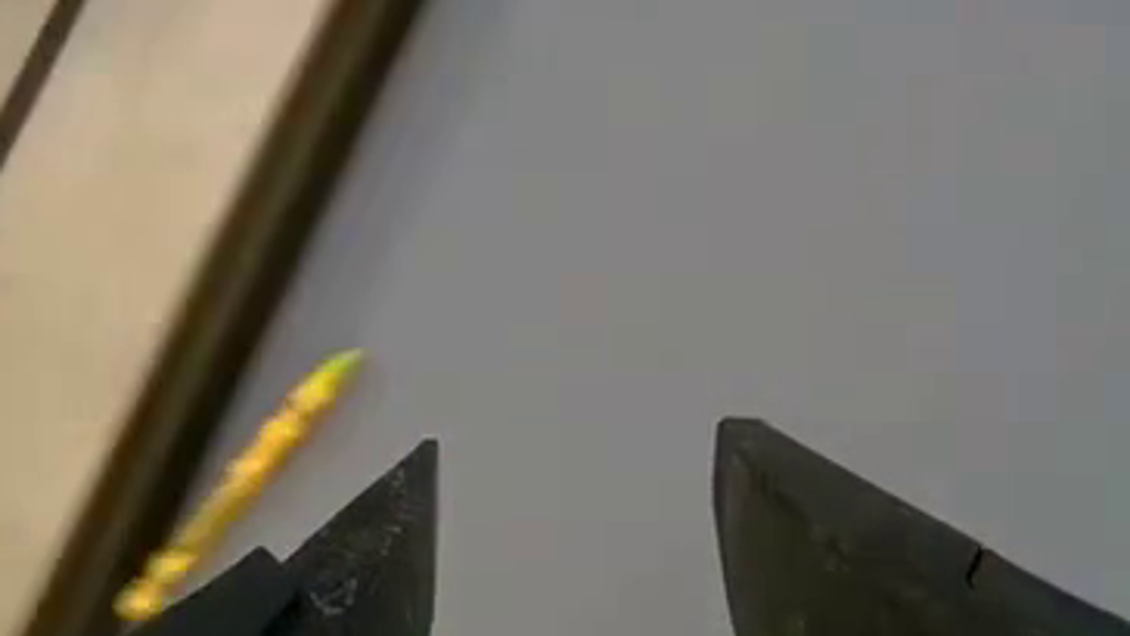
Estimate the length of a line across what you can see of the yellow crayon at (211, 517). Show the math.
True size ≈ 9.6 cm
Edges: (127, 618), (351, 352)
Apparent size = √((351 - 127)² + (618 - 352)²) = 348 px
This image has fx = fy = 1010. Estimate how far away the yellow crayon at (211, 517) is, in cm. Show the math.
Distance = focal length · true size / apparent size = 1010 · 9.6 / 348 = 27.9 cm
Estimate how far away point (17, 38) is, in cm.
172.8
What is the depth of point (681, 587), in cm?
22.7
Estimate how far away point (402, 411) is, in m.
0.27
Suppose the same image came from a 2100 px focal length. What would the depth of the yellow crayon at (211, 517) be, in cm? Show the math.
Distance = focal length · true size / apparent size = 2100 · 9.6 / 348 = 57.9 cm
